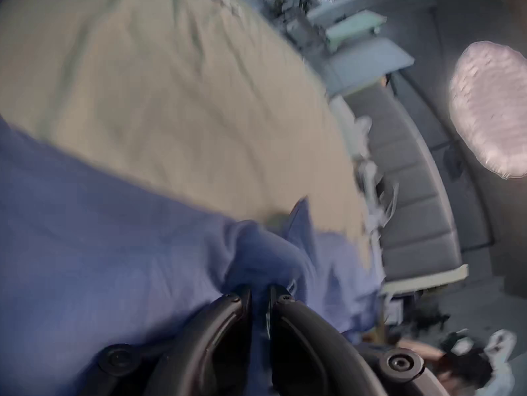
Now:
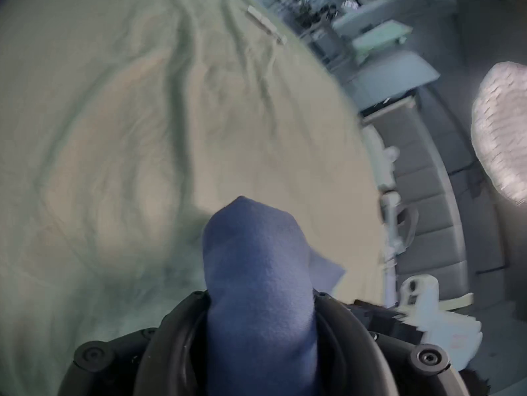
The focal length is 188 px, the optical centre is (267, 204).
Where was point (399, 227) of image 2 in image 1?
[379, 198]
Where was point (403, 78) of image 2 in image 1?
[377, 61]
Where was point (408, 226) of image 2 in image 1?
[389, 197]
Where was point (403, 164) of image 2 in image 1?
[378, 137]
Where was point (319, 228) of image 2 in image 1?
[262, 174]
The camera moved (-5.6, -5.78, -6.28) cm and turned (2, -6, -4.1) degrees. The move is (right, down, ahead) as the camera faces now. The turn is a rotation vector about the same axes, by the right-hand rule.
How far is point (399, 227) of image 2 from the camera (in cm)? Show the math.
Match in image 1: (379, 198)
Lens distortion: too large to triangulate
Depth by eye ≈ 68.2 cm
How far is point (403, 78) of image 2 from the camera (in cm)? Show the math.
Match in image 1: (377, 61)
Lens distortion: too large to triangulate
Depth by eye ≈ 192.3 cm
